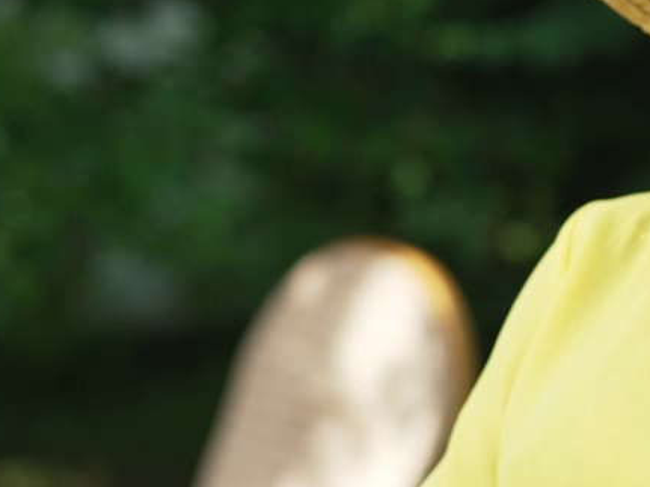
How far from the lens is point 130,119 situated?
5.42m

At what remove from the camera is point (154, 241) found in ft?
17.3

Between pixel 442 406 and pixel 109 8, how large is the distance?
263 centimetres

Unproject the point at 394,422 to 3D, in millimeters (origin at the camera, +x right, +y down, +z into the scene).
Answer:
(137, 355, 3858)

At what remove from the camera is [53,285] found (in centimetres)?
537

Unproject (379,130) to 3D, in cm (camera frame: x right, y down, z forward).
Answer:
(16, -33, 566)

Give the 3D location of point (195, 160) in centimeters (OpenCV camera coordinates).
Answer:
(-36, -23, 551)

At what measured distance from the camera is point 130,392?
32.7 ft

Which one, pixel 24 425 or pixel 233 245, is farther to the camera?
pixel 24 425

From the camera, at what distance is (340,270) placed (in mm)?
4239

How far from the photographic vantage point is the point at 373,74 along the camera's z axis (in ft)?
19.3

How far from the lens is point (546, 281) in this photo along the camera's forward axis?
1934 mm

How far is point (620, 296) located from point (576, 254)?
3.2 inches

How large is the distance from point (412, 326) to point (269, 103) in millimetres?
2060

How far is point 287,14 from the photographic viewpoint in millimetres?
5710

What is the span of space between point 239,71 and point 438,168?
0.67 meters

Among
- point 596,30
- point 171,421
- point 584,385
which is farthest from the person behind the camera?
point 171,421

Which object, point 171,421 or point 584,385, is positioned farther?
point 171,421

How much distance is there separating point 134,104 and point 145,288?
4965mm

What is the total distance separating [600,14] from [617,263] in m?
3.59

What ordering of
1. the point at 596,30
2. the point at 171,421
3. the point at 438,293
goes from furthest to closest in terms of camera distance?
the point at 171,421
the point at 596,30
the point at 438,293

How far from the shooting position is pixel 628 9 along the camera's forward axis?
2137 millimetres
